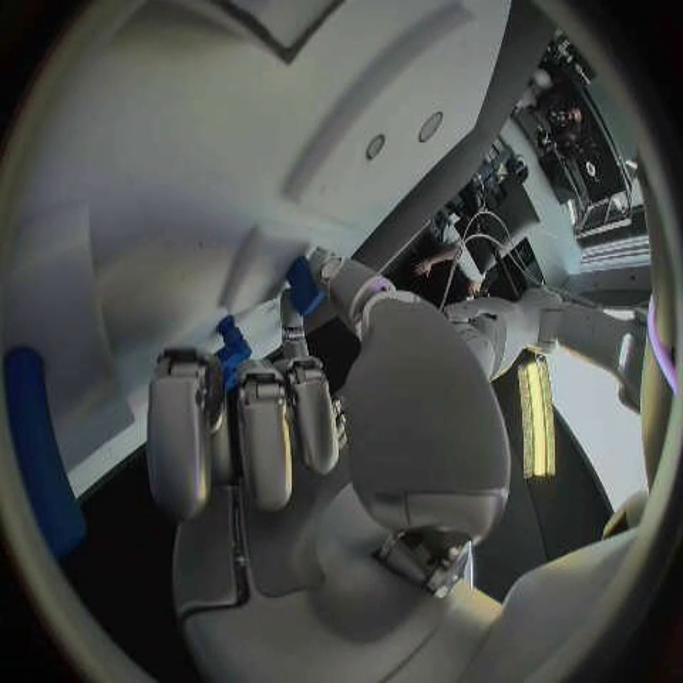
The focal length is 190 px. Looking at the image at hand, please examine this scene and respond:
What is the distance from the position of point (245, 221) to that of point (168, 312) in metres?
0.050

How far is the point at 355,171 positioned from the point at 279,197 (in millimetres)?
44

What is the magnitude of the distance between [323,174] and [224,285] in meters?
0.068

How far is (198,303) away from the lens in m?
0.085

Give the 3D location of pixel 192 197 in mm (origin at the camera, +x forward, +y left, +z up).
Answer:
(44, 45, 36)

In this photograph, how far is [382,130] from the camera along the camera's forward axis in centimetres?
7.1

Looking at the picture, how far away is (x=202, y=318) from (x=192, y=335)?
14mm

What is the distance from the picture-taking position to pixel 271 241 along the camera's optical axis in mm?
88

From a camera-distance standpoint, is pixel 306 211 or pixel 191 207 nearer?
pixel 191 207

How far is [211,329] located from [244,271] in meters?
0.051

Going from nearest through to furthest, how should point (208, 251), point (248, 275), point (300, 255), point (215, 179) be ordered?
point (215, 179) → point (208, 251) → point (248, 275) → point (300, 255)

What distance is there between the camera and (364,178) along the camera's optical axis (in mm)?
100

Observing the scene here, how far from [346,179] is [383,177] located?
0.136ft

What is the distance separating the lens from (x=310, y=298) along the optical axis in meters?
0.118

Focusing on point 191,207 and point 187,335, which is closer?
point 191,207

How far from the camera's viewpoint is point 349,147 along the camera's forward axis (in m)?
0.070

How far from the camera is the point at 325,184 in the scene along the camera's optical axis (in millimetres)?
81

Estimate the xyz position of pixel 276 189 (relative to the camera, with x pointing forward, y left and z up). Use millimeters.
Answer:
(70, 25, 51)

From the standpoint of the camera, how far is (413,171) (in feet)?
0.437

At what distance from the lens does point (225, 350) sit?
149 mm

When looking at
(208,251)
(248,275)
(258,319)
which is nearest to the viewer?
(208,251)

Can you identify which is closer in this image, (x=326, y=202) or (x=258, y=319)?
(x=326, y=202)

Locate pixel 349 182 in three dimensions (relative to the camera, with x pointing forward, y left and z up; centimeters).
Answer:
(9.3, -0.7, 7.1)
